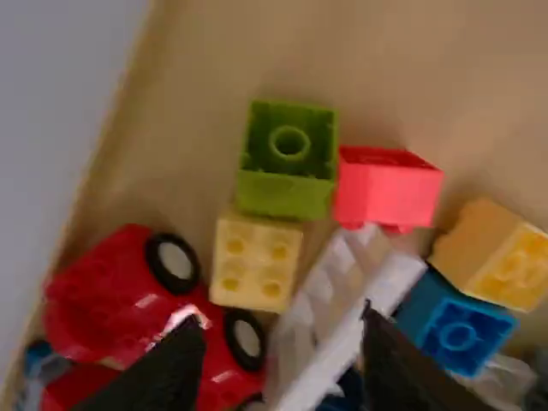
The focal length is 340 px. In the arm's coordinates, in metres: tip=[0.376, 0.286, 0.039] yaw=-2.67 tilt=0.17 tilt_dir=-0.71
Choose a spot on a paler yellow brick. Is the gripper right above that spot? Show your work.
Paler yellow brick: at (257, 261)
Going straight down, the gripper lands at: (289, 270)
Error right in the image ≈ -0.012 m
Error up in the image ≈ 0.003 m
Image right, in the arm's axes = (cos(yaw), sin(yaw)) = (cos(-2.67), sin(-2.67)) = (-0.891, -0.454)
Image up, in the arm's axes = (-sin(yaw), cos(yaw)) = (0.454, -0.891)
Move = error right * image right + error up * image up = -0.012 * (-0.891, -0.454) + 0.003 * (0.454, -0.891) = (0.012, 0.003) m
New position = tip + move = (0.376, 0.286) + (0.012, 0.003) = (0.388, 0.289) m
Distance to move = sqrt(0.012^2 + 0.003^2) = 0.012 m
Lined up (within 0.02 m)? 0.012 < 0.02, so yes
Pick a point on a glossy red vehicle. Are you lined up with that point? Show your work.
Glossy red vehicle: at (188, 308)
Going straight down, the gripper lands at: (289, 270)
Error right in the image ≈ -0.040 m
Error up in the image ≈ -0.018 m
Image right, in the arm's axes = (cos(yaw), sin(yaw)) = (cos(-2.67), sin(-2.67)) = (-0.891, -0.454)
Image up, in the arm's axes = (-sin(yaw), cos(yaw)) = (0.454, -0.891)
Move = error right * image right + error up * image up = -0.040 * (-0.891, -0.454) + (-0.018) * (0.454, -0.891) = (0.027, 0.034) m
New position = tip + move = (0.376, 0.286) + (0.027, 0.034) = (0.403, 0.320) m
Distance to move = sqrt(0.027^2 + 0.034^2) = 0.043 m
Lined up (within 0.02 m)? 0.043 >= 0.02, so no
